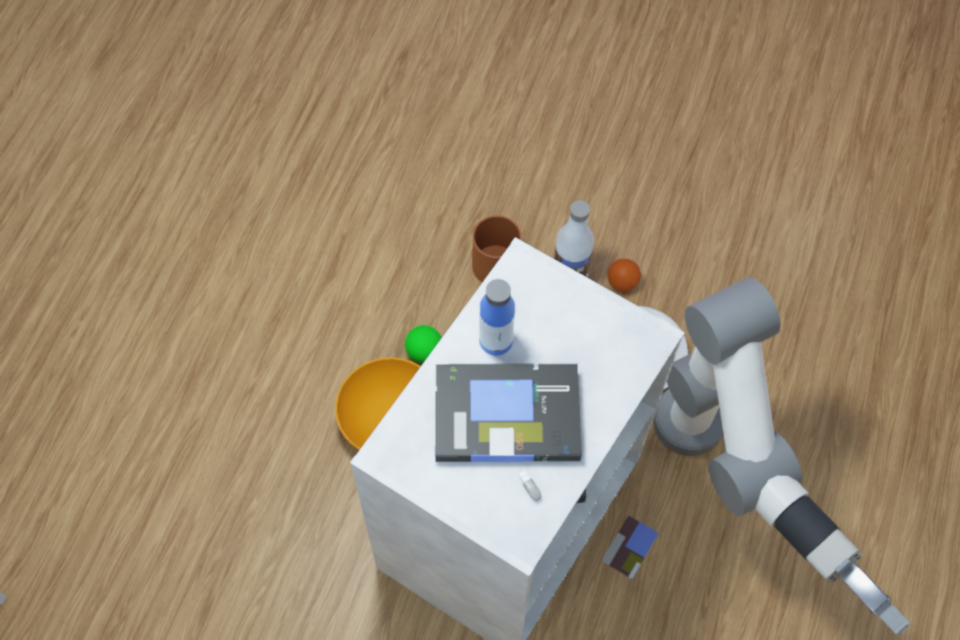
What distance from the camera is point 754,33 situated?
2.380m

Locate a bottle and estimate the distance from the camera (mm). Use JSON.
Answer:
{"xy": [496, 318], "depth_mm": 1468}

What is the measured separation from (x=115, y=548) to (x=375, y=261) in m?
0.634

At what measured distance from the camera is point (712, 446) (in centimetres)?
198.6

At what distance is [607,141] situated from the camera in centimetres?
226.8

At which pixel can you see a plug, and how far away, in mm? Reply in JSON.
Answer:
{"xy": [530, 486], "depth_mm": 1471}

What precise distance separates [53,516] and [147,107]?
77.8 centimetres

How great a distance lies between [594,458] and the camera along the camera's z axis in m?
1.498

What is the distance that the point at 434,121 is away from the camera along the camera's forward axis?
7.492 feet

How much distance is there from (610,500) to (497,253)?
47.8 cm

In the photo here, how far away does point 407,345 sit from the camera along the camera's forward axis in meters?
2.031

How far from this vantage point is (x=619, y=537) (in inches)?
76.36

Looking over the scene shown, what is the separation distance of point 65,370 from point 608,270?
0.916 m

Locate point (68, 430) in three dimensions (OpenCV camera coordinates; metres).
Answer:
(-0.662, 0.178, 2.010)

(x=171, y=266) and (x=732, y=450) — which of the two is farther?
(x=171, y=266)

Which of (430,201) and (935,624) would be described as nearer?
(935,624)

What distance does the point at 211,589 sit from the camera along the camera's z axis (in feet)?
6.228

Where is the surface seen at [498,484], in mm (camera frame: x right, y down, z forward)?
(22, 195, 1482)

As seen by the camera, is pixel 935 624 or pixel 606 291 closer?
pixel 606 291
